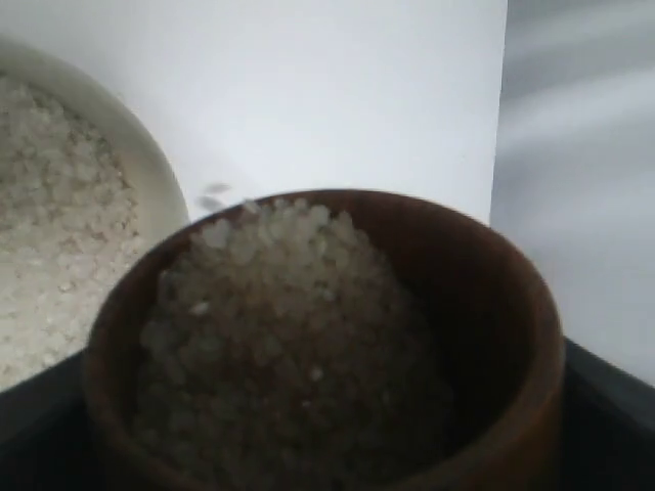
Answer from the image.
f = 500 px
### quick check: the surface at 425,311 or the surface at 210,346 closer to cam?
the surface at 210,346

### the depth at the surface at 195,401?
approx. 8.9 centimeters

### Measure how far the surface at 210,346 and the surface at 172,114 are from each other.
approx. 18.1 centimeters

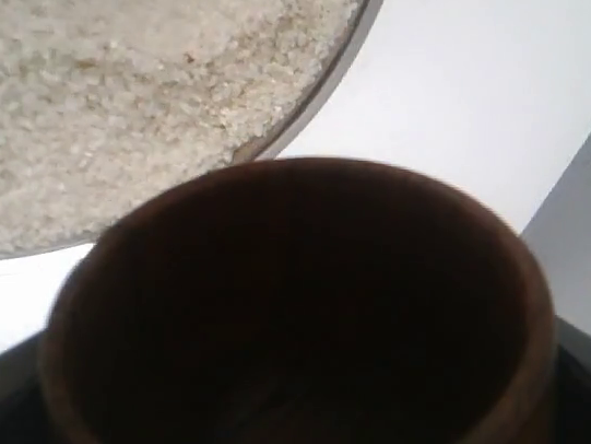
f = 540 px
### quick check: the surface at 522,212 or the surface at 231,72 closer to cam?
the surface at 231,72

### the depth at the surface at 239,67?
approx. 18.5 centimeters

### Measure how far the surface at 102,162 and the surface at 239,67 are from each other.
approx. 5.6 centimeters

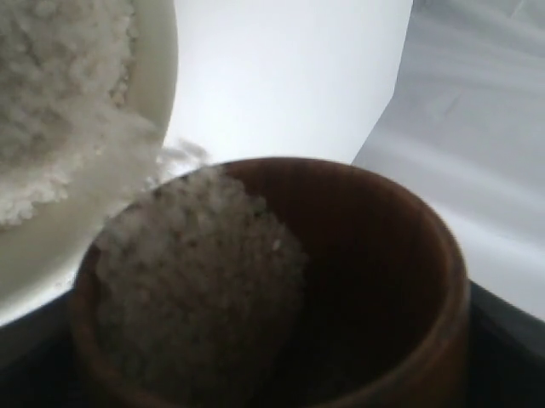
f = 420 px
### quick check: the surface at 288,134 or the surface at 150,97 closer to cam?
the surface at 150,97

### the depth at the surface at 387,290?
approx. 10.8 centimeters

### Measure how far the surface at 496,165 and the surface at 288,134 are from each other.
approx. 53.6 centimeters

